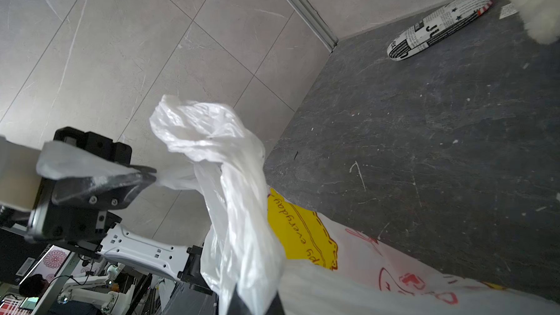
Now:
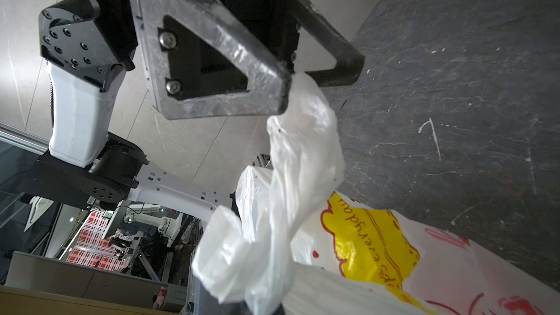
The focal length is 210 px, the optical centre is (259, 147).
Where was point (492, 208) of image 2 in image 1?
[400, 221]
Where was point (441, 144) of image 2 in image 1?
[364, 179]
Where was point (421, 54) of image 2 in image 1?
[346, 116]
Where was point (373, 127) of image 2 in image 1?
[319, 171]
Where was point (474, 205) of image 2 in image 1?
[390, 221]
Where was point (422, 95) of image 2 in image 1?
[349, 145]
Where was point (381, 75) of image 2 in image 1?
[321, 131]
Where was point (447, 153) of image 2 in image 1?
[368, 185]
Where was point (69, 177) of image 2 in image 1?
moved
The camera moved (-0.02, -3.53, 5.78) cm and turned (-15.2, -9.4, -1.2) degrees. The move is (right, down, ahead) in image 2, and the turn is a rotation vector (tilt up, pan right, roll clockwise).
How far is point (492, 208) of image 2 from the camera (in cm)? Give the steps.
Same point in image 1: (400, 221)
Lens distortion: small
Corrected for the turn = (400, 221) rotated by (15.2, 9.4, 1.2) degrees = (444, 171)
Parallax in x = 444 - 492 = -48 px
Pixels from centre = 444 - 259 = 185 px
Depth = (focal length × move right - pixels from centre × move ahead) / parallax = (210 × (-0.02) - 185 × 5.78) / (-48) = (-4.2 - 1069.3) / (-48) = -1073.5 / (-48) = 22.4 cm
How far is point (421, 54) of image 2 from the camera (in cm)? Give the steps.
Same point in image 1: (346, 116)
Lens distortion: small, but non-square pixels can throw off triangulation
Estimated depth ≈ 38.0 cm
